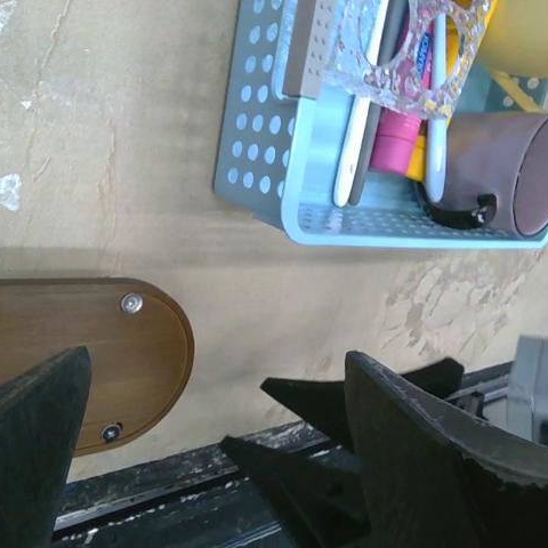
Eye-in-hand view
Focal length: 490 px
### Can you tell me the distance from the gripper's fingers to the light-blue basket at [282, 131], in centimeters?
13.1

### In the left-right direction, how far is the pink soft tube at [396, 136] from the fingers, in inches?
right 4.5

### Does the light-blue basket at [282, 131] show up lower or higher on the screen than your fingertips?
higher

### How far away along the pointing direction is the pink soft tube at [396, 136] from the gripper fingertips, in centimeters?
21.5

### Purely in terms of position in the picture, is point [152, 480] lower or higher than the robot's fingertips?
lower

